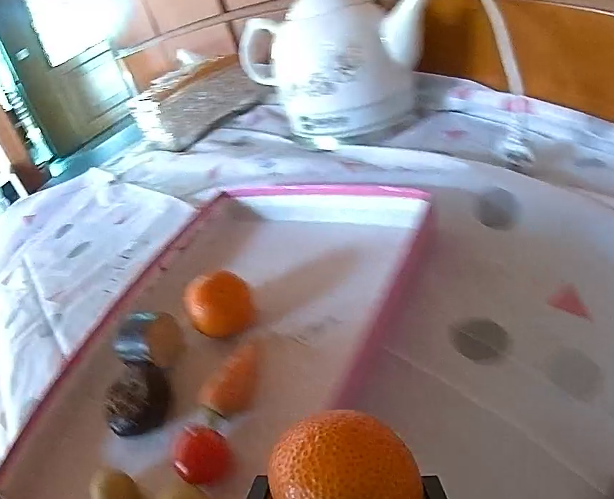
How far away from the viewer does point (208, 72) sit? Answer: around 0.634 m
Point (70, 141) and point (146, 309): which of them is farther from the lens? Answer: point (70, 141)
Could you estimate how much farther point (462, 390) is from the camera than point (523, 449)? Answer: around 0.033 m
Between point (462, 390) and point (523, 449), what's the distance? Answer: around 0.044 m
What's the depth of point (166, 282) in this frame? Answer: around 0.332 m
What's the depth to point (108, 310)? Answer: around 0.290 m
what's the real distance point (108, 310) to point (146, 309) Answer: around 0.033 m
